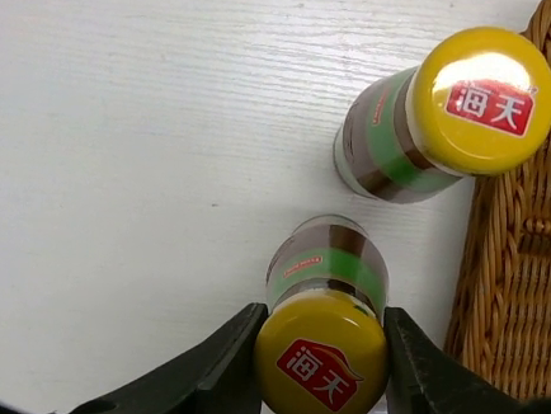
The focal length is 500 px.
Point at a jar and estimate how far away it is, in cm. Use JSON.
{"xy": [470, 112], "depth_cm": 11.0}
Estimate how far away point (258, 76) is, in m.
0.284
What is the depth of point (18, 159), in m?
0.283
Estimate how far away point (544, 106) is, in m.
0.111
